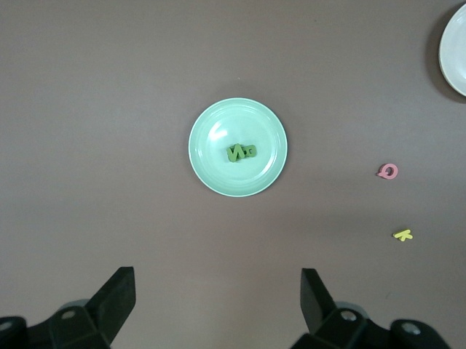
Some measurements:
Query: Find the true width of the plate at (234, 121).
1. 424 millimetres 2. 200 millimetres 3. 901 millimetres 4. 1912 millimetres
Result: 2
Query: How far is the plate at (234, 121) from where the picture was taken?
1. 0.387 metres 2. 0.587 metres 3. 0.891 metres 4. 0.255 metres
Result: 2
